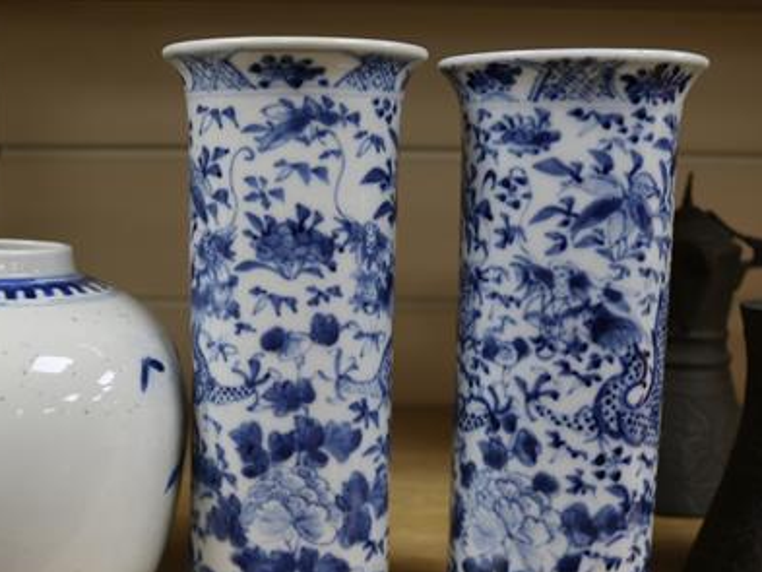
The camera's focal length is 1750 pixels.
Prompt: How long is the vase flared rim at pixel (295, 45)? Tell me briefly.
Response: Estimated 12 cm.

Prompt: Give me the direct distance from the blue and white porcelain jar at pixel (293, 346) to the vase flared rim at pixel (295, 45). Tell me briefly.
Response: 14 cm

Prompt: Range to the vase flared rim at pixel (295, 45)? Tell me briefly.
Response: Roughly 79 cm.

